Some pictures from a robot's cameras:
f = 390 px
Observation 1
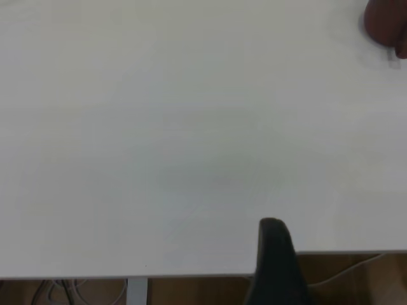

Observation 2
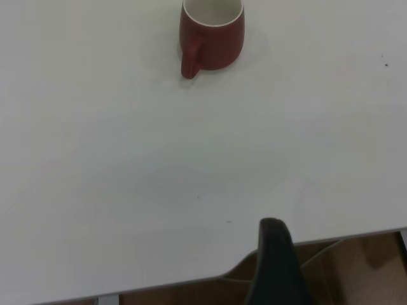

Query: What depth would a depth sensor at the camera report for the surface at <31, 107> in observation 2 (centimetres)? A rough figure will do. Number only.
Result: 53
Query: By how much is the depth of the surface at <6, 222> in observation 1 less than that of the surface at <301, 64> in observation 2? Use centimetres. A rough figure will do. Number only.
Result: 9
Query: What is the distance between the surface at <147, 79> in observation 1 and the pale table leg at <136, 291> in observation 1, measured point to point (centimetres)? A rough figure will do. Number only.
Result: 87
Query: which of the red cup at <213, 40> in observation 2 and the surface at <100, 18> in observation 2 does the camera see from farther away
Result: surface at <100, 18> in observation 2
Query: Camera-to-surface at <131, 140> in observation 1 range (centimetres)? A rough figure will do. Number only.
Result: 52
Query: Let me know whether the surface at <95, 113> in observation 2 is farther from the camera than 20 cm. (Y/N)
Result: Y
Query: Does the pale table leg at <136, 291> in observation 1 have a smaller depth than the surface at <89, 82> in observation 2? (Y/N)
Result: N
